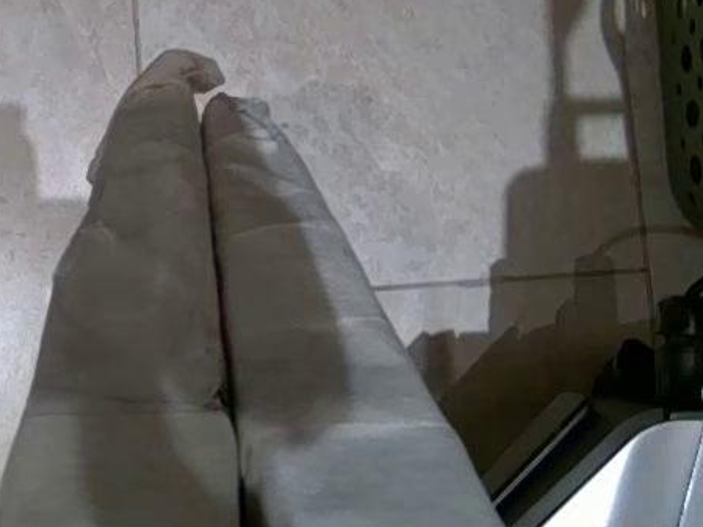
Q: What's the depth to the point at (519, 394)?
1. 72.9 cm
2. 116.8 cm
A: 1.
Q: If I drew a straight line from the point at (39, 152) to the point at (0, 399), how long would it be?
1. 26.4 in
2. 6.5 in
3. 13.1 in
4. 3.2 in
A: 2.
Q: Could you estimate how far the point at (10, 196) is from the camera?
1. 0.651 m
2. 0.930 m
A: 1.
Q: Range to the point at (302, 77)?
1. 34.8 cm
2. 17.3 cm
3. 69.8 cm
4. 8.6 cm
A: 3.
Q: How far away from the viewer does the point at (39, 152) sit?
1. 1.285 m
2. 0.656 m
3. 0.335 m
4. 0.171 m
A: 2.
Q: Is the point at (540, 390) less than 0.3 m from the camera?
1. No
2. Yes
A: 1.
